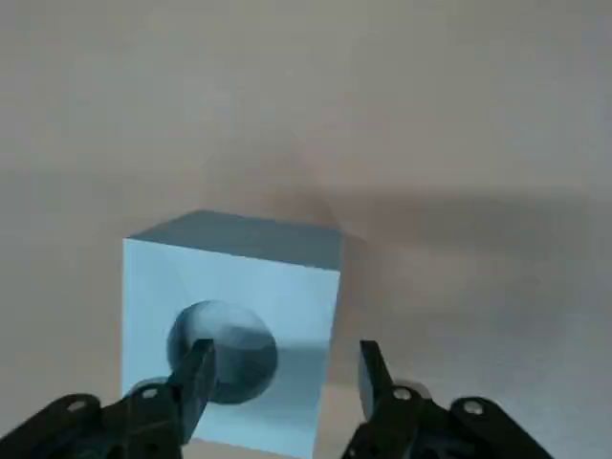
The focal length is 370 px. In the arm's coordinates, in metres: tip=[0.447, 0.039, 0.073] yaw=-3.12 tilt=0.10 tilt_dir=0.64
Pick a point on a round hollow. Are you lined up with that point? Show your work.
Round hollow: at (245, 344)
Going straight down, the gripper lands at: (288, 355)
Error right in the image ≈ -0.021 m
Error up in the image ≈ -0.001 m
Image right, in the arm's axes = (cos(yaw), sin(yaw)) = (cos(-3.12), sin(-3.12)) = (-1.000, -0.022)
Image up, in the arm's axes = (-sin(yaw), cos(yaw)) = (0.022, -1.000)
Move = error right × image right + error up × image up = -0.021 × (-1.000, -0.022) + (-0.001) × (0.022, -1.000) = (0.021, 0.001) m
New position = tip + move = (0.447, 0.039) + (0.021, 0.001) = (0.468, 0.040) m
Length of the move = √(0.021² + 0.001²) = 0.021 m
Lined up (within 0.02 m)? 0.021 ≥ 0.02, so no
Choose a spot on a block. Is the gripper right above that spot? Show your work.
Block: at (250, 284)
Going straight down, the gripper lands at: (288, 355)
Error right in the image ≈ -0.014 m
Error up in the image ≈ 0.031 m
Image right, in the arm's axes = (cos(yaw), sin(yaw)) = (cos(-3.12), sin(-3.12)) = (-1.000, -0.022)
Image up, in the arm's axes = (-sin(yaw), cos(yaw)) = (0.022, -1.000)
Move = error right × image right + error up × image up = -0.014 × (-1.000, -0.022) + 0.031 × (0.022, -1.000) = (0.015, -0.031) m
New position = tip + move = (0.447, 0.039) + (0.015, -0.031) = (0.462, 0.008) m
Length of the move = √(0.015² + (-0.031)²) = 0.034 m
Lined up (within 0.02 m)? 0.034 ≥ 0.02, so no
